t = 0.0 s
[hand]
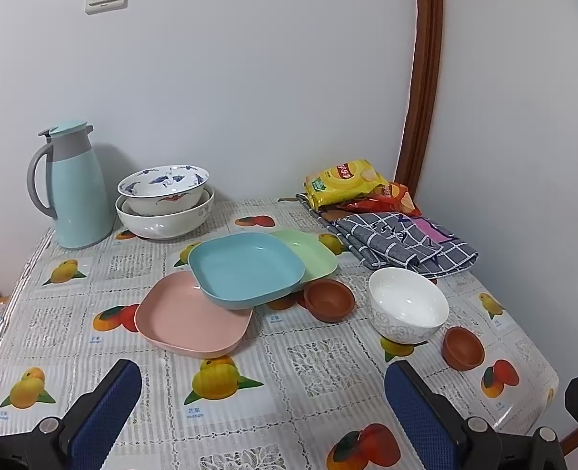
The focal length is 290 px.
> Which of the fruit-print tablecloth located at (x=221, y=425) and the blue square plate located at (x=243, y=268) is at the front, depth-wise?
fruit-print tablecloth
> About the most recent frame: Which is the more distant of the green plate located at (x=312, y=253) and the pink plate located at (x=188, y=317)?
green plate
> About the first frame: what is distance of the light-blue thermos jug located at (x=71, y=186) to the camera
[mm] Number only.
414
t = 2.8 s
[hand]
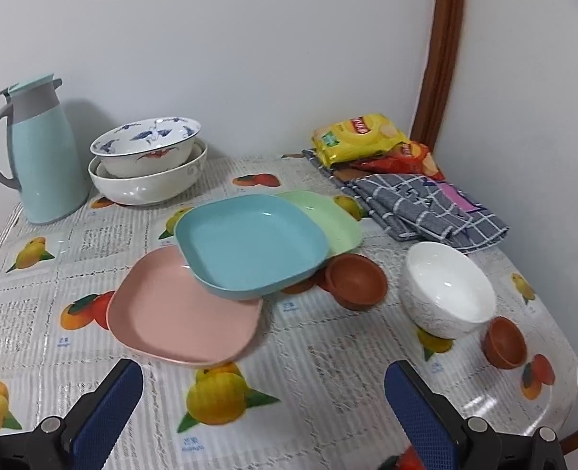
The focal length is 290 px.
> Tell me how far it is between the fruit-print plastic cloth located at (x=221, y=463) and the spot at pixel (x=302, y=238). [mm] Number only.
229
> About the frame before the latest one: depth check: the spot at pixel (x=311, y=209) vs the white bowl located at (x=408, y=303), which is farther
spot at pixel (x=311, y=209)
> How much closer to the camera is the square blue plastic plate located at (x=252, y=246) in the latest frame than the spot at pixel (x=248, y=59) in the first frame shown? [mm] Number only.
255
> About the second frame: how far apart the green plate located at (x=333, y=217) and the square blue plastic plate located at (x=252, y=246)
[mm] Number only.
146
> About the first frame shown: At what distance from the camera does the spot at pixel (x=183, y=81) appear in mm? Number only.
538
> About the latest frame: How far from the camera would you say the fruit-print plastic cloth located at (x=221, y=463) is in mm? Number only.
164
